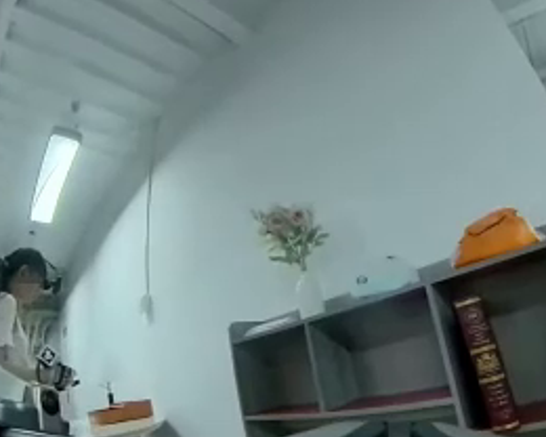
Which object, the surface at [276, 358] or the book near [475, 358], has more distance to the camera? Answer: the surface at [276, 358]
Estimate depth: the surface at [232, 80]. Answer: 1670 mm
is the surface at [502, 410] further away than 200 mm from cam
(yes/no) Answer: yes
The surface at [374, 34] is how far from the book near [475, 358]? Answer: 1031 mm
Along the viewing direction, how far away is the surface at [139, 135]? Answer: 2624 mm
What's the front-to-back distance from the surface at [374, 34] to the surface at [269, 150], relative to the camera? Answer: 252 mm
What distance separates the surface at [475, 282] from the camera? Answer: 536 mm
